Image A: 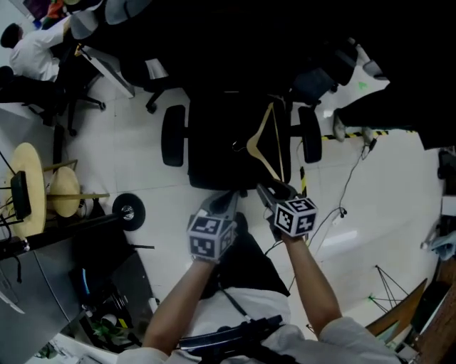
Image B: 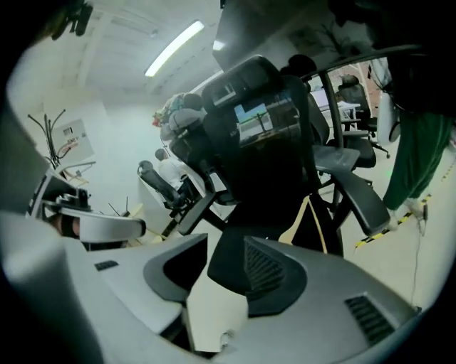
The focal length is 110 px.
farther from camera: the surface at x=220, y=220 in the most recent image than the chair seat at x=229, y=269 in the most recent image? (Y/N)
Y

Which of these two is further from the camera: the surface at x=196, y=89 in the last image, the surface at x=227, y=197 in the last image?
The surface at x=196, y=89 in the last image is deeper.

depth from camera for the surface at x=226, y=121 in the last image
19.4 inches, roughly.

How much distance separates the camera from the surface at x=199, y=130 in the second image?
It's about 24.7 inches away.

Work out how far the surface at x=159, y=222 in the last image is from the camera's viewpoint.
About 57.1 inches.

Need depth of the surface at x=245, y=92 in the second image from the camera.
Around 15.4 inches.

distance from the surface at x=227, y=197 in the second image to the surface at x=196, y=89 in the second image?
Just about 76.2 inches.

